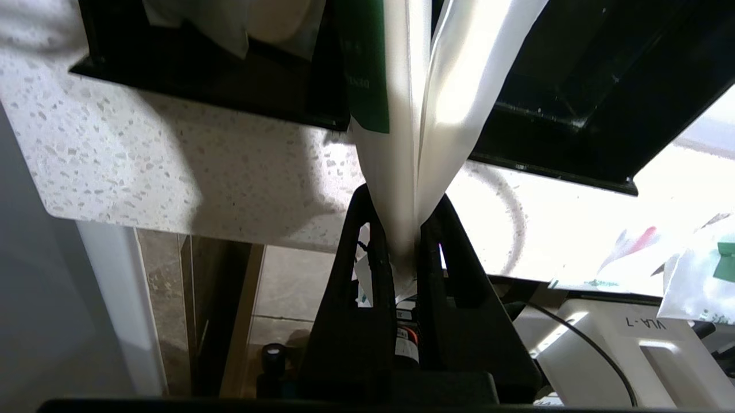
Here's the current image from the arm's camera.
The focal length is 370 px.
Camera distance of the spot at pixel <643, 382>? Give it in meters. A rough figure will do. Just the number.
=> 0.42
How far off is the spot at pixel <277, 236> from the spot at pixel <690, 240>? Give it in meters. A rough figure will do. Just the number.
=> 0.29
Who's closer to the camera, the spot at pixel <690, 240> or the spot at pixel <309, 187>?
=> spot at pixel <309, 187>
